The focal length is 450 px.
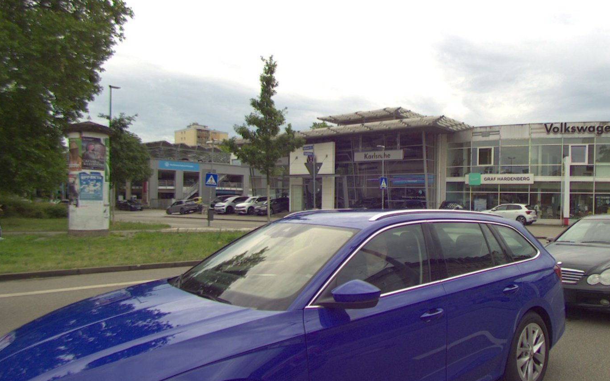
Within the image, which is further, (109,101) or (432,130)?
(432,130)

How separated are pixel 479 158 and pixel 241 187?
50.0 metres

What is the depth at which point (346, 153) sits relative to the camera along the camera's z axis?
39.5 metres

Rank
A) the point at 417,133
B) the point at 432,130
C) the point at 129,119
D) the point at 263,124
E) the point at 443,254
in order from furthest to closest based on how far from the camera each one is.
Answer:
the point at 417,133 → the point at 432,130 → the point at 129,119 → the point at 263,124 → the point at 443,254

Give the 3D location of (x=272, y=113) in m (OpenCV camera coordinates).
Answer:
(-1.18, -2.76, 16.83)

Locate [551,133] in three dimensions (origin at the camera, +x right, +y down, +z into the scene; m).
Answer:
(18.18, -4.03, 31.39)

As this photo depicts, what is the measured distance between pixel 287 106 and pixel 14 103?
17377 millimetres

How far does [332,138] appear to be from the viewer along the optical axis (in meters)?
43.3

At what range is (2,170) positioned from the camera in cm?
2433

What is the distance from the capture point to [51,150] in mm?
25981

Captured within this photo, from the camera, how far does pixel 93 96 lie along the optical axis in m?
27.2

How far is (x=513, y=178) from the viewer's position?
32359 mm

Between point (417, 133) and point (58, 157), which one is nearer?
point (58, 157)

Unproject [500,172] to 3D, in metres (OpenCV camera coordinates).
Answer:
(15.07, -1.34, 32.96)

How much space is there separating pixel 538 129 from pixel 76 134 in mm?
29613

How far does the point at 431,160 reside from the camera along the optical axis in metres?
36.8

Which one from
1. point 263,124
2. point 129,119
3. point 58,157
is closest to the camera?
point 263,124

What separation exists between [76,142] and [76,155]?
47 cm

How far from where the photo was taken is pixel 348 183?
40.7m

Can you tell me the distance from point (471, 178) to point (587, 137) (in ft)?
28.9

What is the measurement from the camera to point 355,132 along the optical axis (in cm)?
3768

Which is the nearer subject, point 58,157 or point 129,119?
point 129,119

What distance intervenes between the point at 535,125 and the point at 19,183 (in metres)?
32.5
